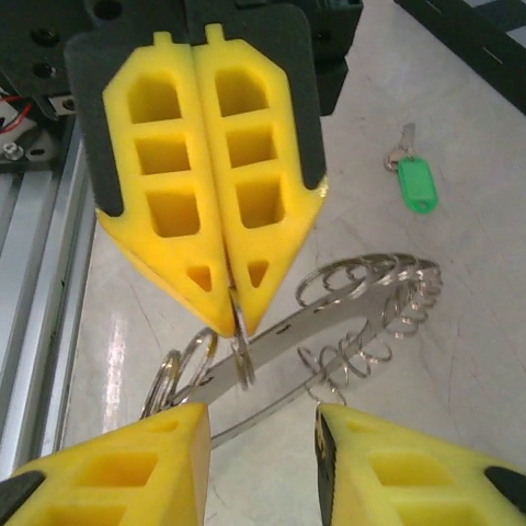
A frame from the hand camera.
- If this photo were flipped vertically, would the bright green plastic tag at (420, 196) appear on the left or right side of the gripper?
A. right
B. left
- A
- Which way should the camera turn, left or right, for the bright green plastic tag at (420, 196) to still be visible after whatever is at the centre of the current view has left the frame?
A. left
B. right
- B
